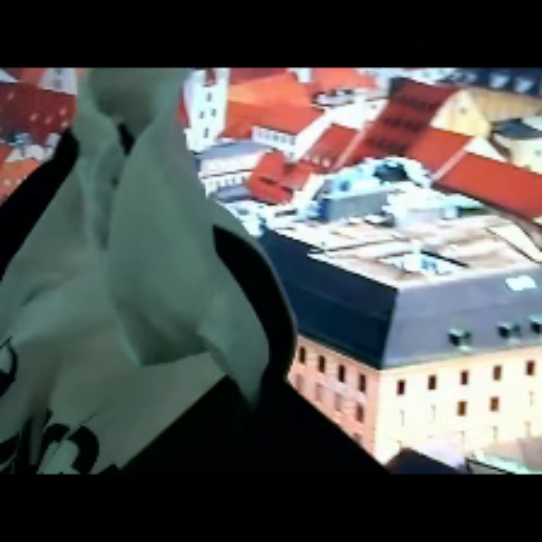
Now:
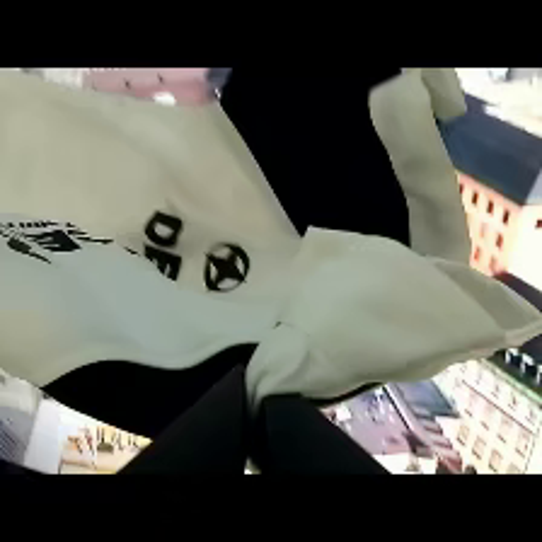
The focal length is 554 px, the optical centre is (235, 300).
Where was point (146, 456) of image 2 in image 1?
on the gripper
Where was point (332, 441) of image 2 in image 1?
on the gripper
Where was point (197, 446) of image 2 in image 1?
on the gripper
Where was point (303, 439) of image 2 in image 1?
on the gripper
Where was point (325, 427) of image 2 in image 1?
on the gripper
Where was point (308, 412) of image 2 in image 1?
on the gripper
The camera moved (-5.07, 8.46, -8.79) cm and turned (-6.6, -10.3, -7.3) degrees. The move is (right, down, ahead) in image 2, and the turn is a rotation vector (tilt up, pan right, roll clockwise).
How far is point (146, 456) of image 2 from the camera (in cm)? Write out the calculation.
In image 1: it moves with the camera, so can't triangulate
Depth ≈ 10.8 cm
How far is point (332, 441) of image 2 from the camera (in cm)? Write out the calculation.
In image 1: it moves with the camera, so can't triangulate
Depth ≈ 11.5 cm
